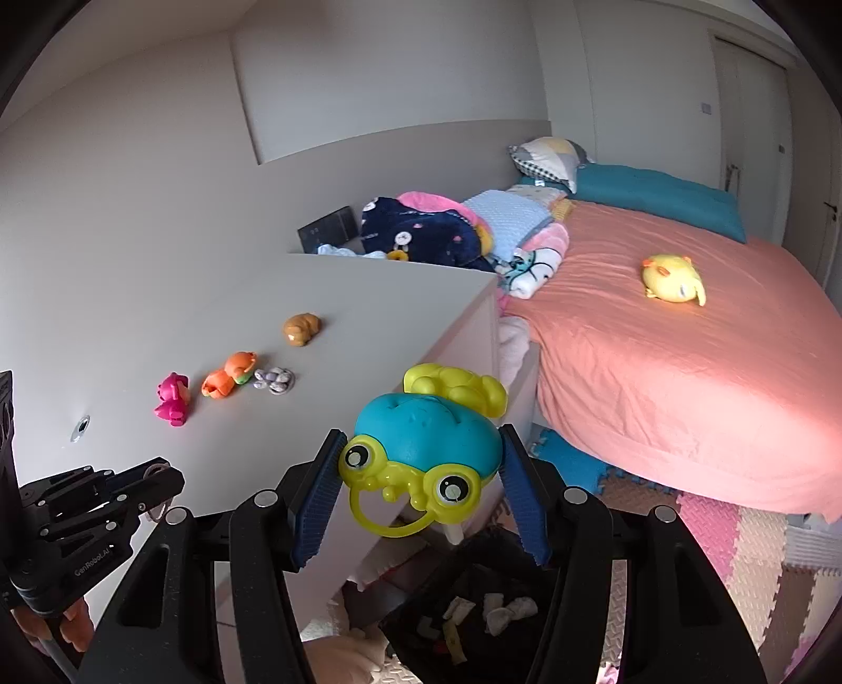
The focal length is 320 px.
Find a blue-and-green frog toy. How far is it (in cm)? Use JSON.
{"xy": [428, 442], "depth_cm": 10.3}
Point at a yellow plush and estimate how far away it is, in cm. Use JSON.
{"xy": [671, 279], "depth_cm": 69.5}
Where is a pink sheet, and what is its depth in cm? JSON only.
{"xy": [615, 369], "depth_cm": 67.3}
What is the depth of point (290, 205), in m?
0.633
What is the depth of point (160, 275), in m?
0.438
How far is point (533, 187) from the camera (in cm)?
145.7
